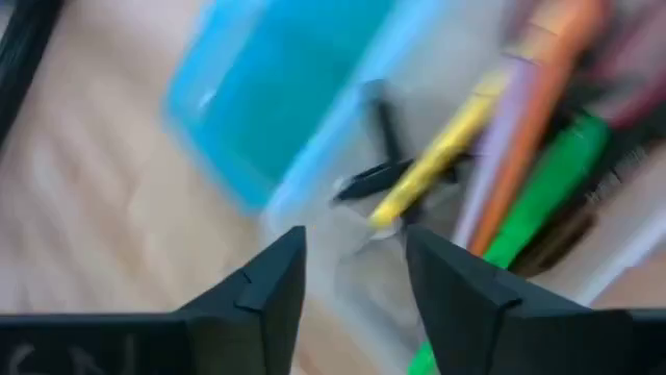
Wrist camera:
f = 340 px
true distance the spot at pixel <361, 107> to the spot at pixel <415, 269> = 12cm
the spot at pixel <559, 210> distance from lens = 13cm
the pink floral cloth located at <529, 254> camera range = Not in frame
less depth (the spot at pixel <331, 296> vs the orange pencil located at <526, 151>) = The orange pencil located at <526, 151>
